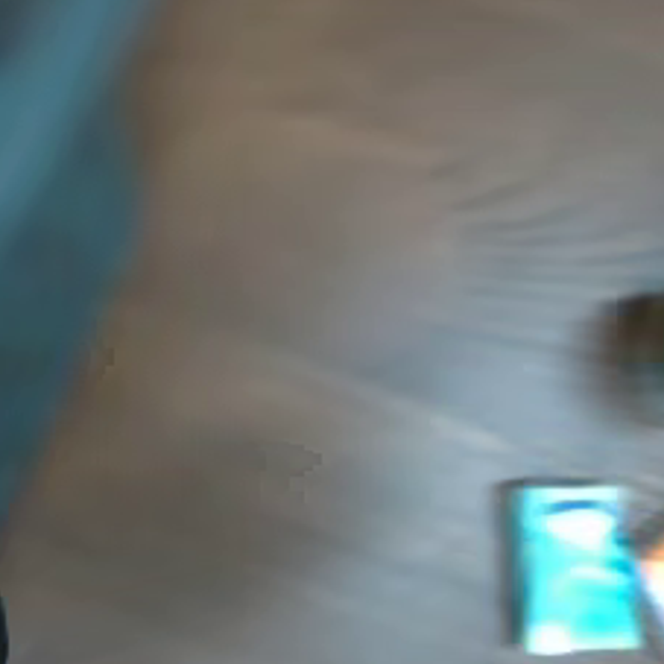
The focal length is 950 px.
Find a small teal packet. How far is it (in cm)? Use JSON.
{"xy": [577, 560], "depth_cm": 42.9}
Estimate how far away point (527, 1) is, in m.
0.504
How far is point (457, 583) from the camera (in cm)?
45.3
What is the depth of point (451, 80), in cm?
49.2
